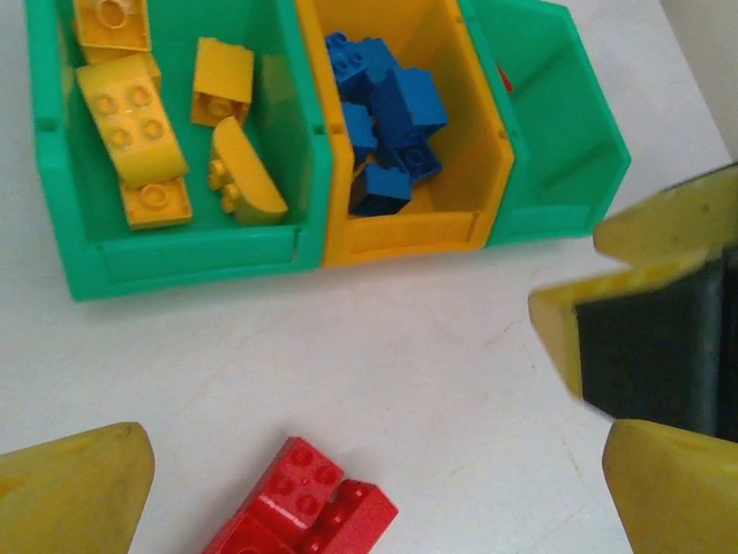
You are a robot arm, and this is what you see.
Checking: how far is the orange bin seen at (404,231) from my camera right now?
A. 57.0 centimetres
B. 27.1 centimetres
B
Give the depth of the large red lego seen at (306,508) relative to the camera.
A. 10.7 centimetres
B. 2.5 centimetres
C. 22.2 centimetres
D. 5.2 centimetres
C
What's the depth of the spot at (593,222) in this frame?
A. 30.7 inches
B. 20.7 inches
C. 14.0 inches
C
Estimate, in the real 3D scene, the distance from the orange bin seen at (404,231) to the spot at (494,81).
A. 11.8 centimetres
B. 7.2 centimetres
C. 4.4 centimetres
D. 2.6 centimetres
A
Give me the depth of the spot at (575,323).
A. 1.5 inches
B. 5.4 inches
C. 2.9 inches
B
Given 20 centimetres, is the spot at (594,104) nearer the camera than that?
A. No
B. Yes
A
